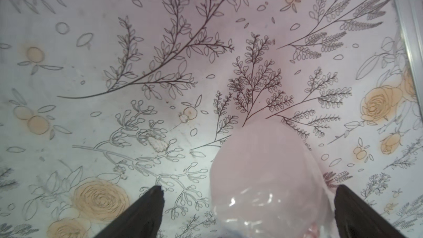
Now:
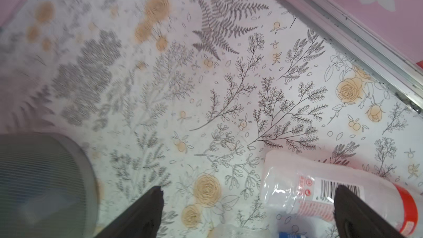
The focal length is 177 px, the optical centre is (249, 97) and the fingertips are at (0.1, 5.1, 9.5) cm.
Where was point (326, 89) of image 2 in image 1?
[350, 92]
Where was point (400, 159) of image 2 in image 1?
[384, 197]
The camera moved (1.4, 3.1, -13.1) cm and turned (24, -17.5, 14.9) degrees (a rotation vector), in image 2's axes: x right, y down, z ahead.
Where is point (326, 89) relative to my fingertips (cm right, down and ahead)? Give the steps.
In image 1: (350, 92)
Lens distortion: small
With the camera's turn undone = (350, 92) rotated by (-24, 17.5, -14.9) degrees = (453, 134)
Disparity in x = 453 - 326 = 127 px
Pixels from centre = 453 - 249 = 204 px
Depth = (focal length * move right - pixels from centre * move ahead) / disparity = (177 * 1.4 - 204 * (-13.1)) / 127 = (247.8 - (-2672.4)) / 127 = 2920.2 / 127 = 23.0 cm
Right of the camera = (x - centre x) * depth / focal length = (326 - 249) * 23.0 / 177 = 10.0 cm
Down from the camera = (y - centre y) * depth / focal length = (89 - 97) * 23.0 / 177 = -1.0 cm
Offset = (right, down, depth) - fingertips = (10.0, -1.0, 23.0) - (0.1, 5.1, 9.5) = (9.9, -6.1, 13.5) cm
Would closing now pinch that exact spot? no
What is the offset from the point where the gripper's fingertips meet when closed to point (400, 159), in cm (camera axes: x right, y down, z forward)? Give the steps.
In image 1: (384, 197)
Lens distortion: small
With the camera's turn undone = (384, 197) rotated by (-24, 17.5, -14.9) degrees = (707, 344)
Disparity in x = 707 - 400 = 307 px
Pixels from centre = 707 - 249 = 458 px
Depth = (focal length * move right - pixels from centre * move ahead) / disparity = (177 * 1.4 - 458 * (-13.1)) / 307 = (247.8 - (-5999.8)) / 307 = 6247.6 / 307 = 20.4 cm
Right of the camera ~ 17.6 cm
Down from the camera ~ 6.8 cm
Offset = (right, down, depth) - fingertips = (17.6, 6.8, 20.4) - (0.1, 5.1, 9.5) = (17.5, 1.7, 10.9) cm
Would closing now pinch that exact spot? no
